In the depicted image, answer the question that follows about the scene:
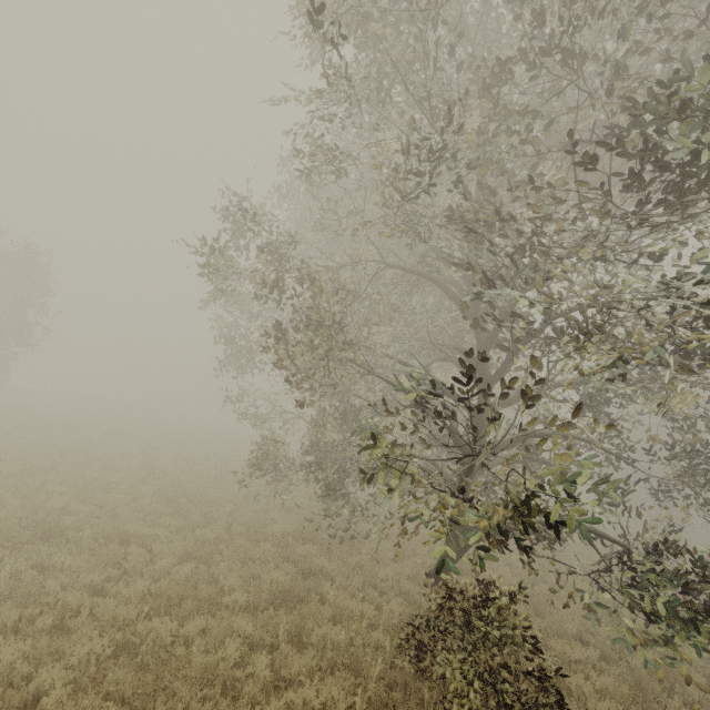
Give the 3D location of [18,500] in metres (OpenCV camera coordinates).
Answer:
(-9.97, 4.32, 10.52)

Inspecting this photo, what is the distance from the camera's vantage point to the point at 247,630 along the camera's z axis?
679 centimetres

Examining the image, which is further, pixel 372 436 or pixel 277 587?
pixel 277 587

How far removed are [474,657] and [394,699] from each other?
1.45m

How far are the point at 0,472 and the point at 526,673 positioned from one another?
1761 cm

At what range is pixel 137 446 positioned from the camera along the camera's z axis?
22859mm

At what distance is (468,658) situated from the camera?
495 cm

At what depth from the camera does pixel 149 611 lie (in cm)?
728

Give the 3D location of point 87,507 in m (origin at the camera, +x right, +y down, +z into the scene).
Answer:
(-8.38, 4.77, 11.11)

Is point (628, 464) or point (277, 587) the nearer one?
point (277, 587)

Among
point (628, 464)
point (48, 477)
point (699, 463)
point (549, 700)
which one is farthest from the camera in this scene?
point (48, 477)

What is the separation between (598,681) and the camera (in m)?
7.09

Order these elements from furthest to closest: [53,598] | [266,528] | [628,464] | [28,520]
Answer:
1. [266,528]
2. [28,520]
3. [628,464]
4. [53,598]

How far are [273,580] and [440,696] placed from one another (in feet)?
14.0

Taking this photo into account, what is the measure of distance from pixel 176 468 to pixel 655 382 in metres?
19.1

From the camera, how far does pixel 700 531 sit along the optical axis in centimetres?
3200

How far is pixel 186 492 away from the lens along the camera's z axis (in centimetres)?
1455

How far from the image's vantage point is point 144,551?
9125mm

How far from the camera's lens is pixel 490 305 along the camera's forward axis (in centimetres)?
578

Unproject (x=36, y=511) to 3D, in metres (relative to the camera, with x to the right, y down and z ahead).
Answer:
(-8.59, 4.23, 9.56)

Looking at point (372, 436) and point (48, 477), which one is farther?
point (48, 477)

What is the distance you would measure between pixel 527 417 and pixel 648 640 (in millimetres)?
21995

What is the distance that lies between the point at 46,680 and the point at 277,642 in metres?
3.76
